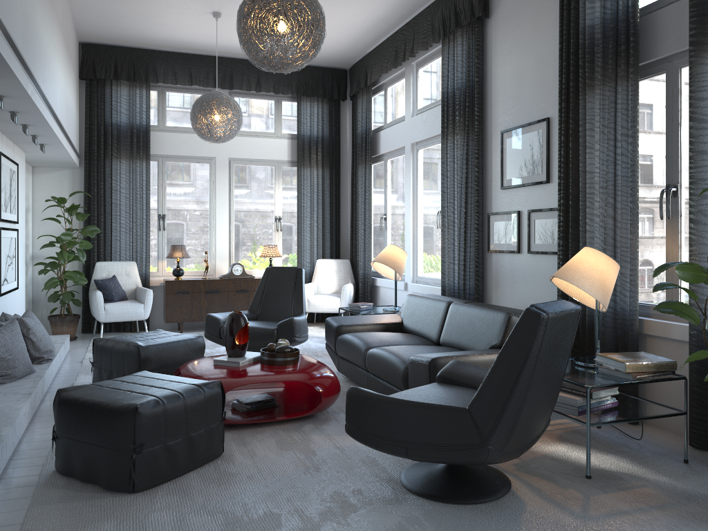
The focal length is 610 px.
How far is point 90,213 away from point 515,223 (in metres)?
4.81

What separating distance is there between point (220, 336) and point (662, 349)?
3252 mm

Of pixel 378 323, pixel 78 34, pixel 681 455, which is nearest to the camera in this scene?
pixel 681 455

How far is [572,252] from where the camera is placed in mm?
3955

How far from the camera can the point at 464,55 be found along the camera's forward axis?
5281 mm

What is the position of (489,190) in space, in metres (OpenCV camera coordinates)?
(1.12, -0.42, 5.07)

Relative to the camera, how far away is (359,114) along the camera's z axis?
765cm

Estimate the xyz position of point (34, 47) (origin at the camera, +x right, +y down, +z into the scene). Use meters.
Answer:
(-1.91, -1.16, 3.67)

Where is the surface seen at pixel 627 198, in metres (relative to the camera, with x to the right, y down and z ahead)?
(1.59, -0.25, 3.55)

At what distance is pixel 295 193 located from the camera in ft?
26.0

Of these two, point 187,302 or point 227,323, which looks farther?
point 187,302

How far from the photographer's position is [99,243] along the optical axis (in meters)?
6.99

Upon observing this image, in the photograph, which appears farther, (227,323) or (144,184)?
(144,184)

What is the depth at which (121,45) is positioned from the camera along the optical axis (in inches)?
278

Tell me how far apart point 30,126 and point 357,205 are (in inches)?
160

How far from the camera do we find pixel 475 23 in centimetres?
514

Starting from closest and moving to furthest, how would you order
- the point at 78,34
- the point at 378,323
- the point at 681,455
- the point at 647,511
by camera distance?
the point at 647,511 → the point at 681,455 → the point at 378,323 → the point at 78,34

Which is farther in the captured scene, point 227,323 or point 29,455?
point 227,323

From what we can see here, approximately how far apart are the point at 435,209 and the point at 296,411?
116 inches

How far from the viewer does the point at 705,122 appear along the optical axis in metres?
3.06

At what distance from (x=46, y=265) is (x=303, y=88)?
3.65m

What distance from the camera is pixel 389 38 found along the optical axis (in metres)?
6.66

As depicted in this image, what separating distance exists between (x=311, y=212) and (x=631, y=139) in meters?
4.82
